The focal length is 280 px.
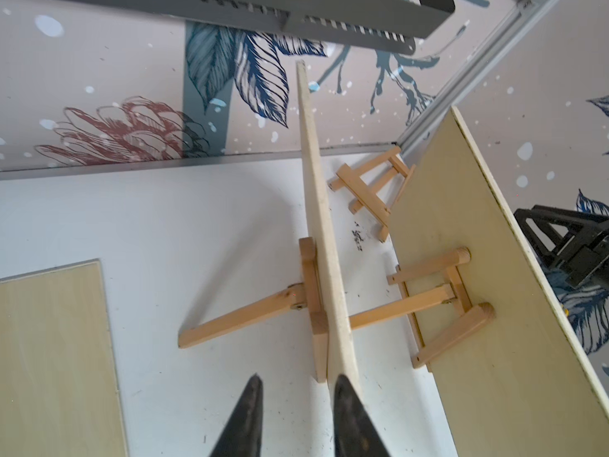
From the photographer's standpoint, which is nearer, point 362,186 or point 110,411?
point 110,411

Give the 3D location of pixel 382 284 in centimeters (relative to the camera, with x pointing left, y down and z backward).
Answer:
(-16.5, 11.1, -60.1)

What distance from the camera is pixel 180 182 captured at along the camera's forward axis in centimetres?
51.8

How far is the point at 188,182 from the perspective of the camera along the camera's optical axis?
52.5 centimetres

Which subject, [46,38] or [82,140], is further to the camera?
[82,140]

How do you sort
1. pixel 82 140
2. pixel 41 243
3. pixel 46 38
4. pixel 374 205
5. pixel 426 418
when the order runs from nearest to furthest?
pixel 46 38 → pixel 41 243 → pixel 82 140 → pixel 426 418 → pixel 374 205

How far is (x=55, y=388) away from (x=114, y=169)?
32.5 centimetres

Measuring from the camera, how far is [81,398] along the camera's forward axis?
33.1 cm

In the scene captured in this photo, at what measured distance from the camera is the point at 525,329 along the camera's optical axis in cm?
28.5

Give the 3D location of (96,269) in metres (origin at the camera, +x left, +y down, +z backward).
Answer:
(0.302, 0.055, -0.398)

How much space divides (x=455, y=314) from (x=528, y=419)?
0.127 meters

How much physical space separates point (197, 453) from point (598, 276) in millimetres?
524

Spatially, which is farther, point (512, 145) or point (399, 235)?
point (512, 145)

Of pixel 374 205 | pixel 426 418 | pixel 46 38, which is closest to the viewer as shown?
pixel 46 38

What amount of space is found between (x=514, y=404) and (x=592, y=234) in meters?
0.194

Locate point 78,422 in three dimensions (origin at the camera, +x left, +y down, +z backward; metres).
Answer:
(0.265, 0.213, -0.321)

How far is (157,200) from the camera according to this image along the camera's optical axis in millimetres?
485

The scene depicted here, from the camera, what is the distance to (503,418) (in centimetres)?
33.3

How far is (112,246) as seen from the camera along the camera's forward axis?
0.424m

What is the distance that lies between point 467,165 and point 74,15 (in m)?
0.487

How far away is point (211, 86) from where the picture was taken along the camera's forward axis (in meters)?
0.474

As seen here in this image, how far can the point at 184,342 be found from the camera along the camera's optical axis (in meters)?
0.389

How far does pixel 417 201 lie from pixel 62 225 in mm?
548
